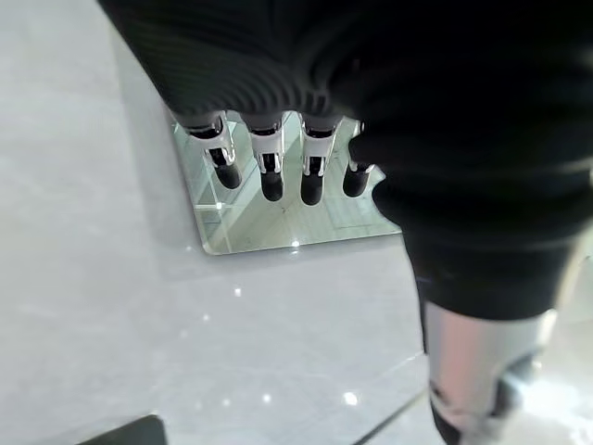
Point x=548, y=342 vs point x=221, y=51: how much deeper into the scene is the first? -> 450 millimetres.
What's the distance to point x=252, y=58 from the camera position? -> 63 millimetres.
Depth-wise, point x=460, y=412 or point x=116, y=38: which comes first? -> Point x=460, y=412.
How far off is point x=179, y=84 from whoever took this picture? -> 77 millimetres.
I want to know how far point x=375, y=136 is from the camera. -> 58 millimetres.
